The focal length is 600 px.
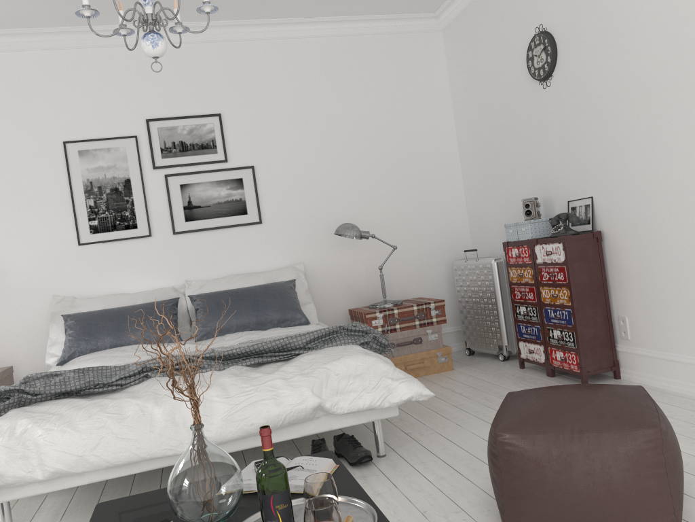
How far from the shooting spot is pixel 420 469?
2.74m

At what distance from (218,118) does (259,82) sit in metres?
0.47

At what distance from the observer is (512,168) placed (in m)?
4.67

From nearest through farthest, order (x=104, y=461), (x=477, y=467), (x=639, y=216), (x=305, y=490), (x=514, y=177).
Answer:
(x=305, y=490) < (x=104, y=461) < (x=477, y=467) < (x=639, y=216) < (x=514, y=177)

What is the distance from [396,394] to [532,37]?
2.80 meters

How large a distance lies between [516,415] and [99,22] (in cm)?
426

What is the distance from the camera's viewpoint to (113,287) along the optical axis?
4.73 m

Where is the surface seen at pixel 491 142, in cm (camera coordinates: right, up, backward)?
(117, 97, -493)

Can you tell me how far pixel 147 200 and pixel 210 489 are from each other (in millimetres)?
3586

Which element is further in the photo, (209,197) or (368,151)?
(368,151)

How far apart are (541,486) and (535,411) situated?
250 mm

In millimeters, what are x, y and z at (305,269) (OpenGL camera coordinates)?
(-361, -72, -5120)

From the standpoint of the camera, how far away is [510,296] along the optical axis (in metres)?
4.71

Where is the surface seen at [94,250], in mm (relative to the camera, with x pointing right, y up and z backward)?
(-1979, 82, -4698)

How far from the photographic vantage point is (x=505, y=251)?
173 inches

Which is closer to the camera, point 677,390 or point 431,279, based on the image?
point 677,390

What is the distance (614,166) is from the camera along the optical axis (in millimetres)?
3586

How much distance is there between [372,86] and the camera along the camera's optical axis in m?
5.31

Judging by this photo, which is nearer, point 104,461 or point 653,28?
point 104,461

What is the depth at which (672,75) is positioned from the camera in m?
3.09

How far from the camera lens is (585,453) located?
1869 mm

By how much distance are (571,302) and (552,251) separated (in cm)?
35

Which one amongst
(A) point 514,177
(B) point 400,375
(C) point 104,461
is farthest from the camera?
(A) point 514,177
